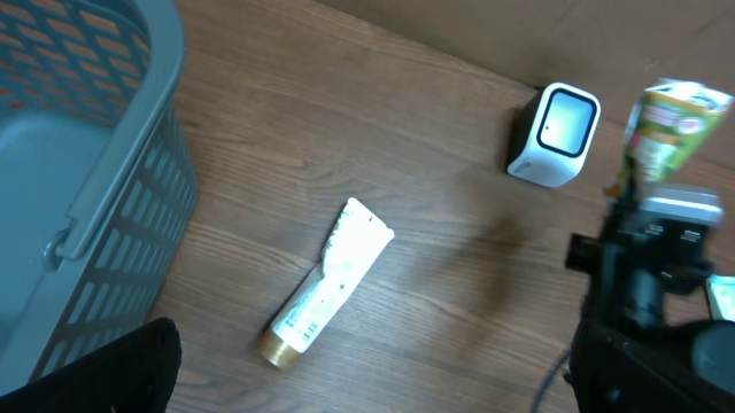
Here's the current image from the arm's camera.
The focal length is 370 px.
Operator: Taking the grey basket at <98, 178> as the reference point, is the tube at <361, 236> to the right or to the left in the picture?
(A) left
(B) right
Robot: (B)
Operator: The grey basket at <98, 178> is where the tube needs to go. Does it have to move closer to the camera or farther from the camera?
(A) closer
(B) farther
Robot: (A)
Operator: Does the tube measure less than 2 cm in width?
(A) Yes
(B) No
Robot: (B)
